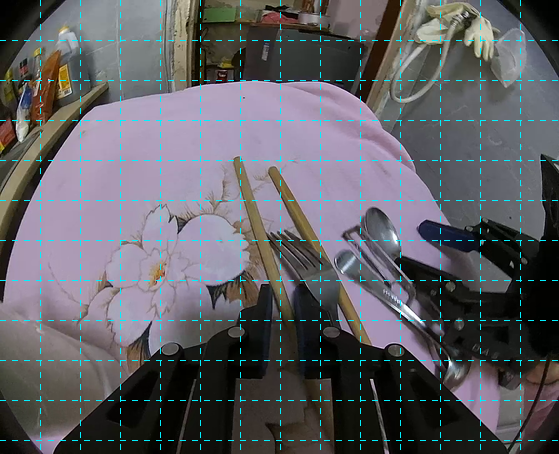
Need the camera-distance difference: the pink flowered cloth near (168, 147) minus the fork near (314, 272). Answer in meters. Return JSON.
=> {"result_m": 0.052}
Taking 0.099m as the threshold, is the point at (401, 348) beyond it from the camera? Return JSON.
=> {"result": false}
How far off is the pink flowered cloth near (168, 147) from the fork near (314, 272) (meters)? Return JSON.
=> {"result_m": 0.175}
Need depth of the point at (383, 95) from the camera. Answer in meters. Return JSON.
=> {"result_m": 0.623}
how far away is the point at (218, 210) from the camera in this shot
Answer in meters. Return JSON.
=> {"result_m": 0.146}
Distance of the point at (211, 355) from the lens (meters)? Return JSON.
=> {"result_m": 0.064}
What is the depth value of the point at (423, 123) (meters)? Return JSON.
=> {"result_m": 0.602}
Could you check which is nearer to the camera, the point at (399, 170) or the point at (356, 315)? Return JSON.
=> {"result": "point at (356, 315)"}
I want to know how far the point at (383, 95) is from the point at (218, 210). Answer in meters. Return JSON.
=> {"result_m": 0.833}
